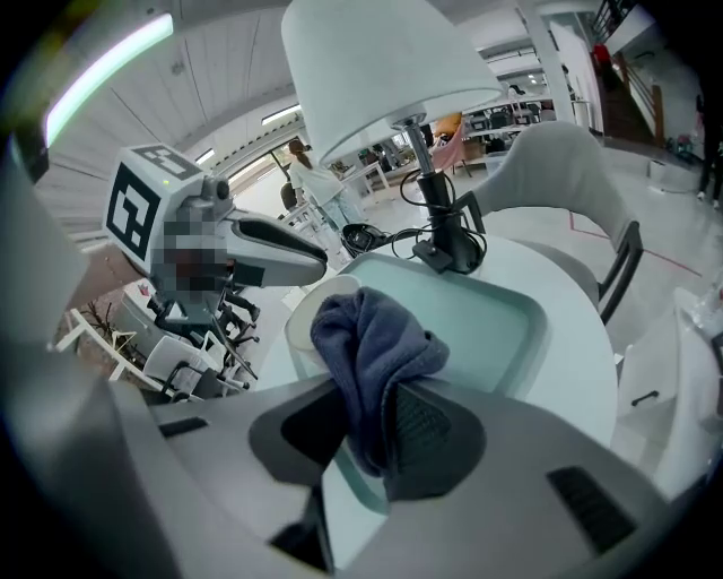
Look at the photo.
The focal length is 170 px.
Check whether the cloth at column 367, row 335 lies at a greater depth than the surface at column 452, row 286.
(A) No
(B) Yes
A
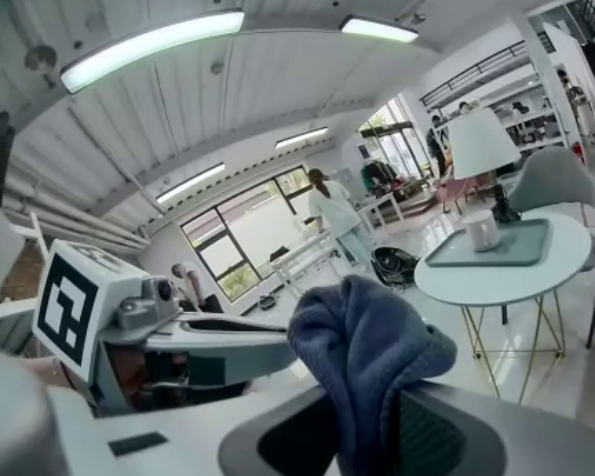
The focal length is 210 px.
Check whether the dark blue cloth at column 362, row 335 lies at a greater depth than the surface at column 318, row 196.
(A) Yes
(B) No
B
